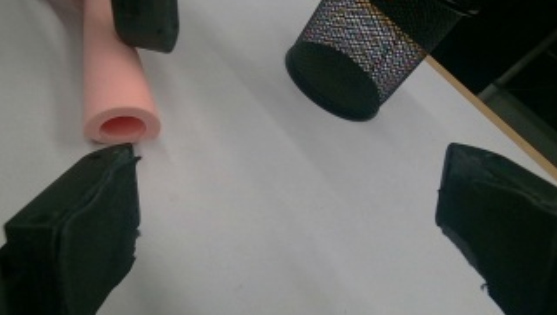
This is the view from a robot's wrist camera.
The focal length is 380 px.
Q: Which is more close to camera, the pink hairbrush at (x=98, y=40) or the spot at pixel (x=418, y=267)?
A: The pink hairbrush at (x=98, y=40)
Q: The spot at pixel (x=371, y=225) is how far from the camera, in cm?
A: 21.4 centimeters
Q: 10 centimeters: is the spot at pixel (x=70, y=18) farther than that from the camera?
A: Yes
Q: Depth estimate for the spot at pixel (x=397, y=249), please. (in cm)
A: 21.2 centimeters
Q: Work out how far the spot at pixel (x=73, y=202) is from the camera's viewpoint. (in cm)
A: 6.3 centimeters
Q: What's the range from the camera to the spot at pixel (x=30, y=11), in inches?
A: 7.5 inches
